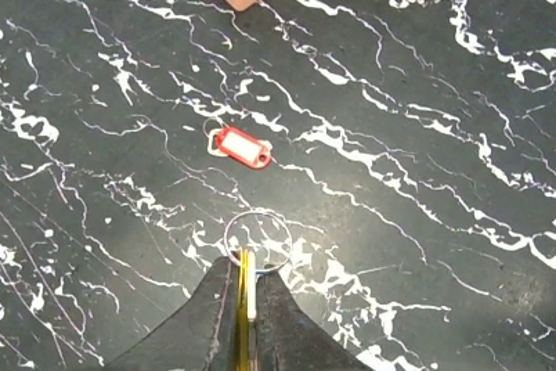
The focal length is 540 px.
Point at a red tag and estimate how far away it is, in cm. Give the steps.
Position in the image: (231, 140)
Edge pixels: (217, 134), (268, 161)
Apparent size = √((268 − 217)² + (161 − 134)²) = 58 px
True size ≈ 4.9 cm
Distance = focal length × true size / apparent size = 540 × 4.9 / 58 = 45.6 cm
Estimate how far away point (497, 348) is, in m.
0.390
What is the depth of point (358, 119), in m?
0.457
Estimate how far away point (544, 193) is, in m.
0.428
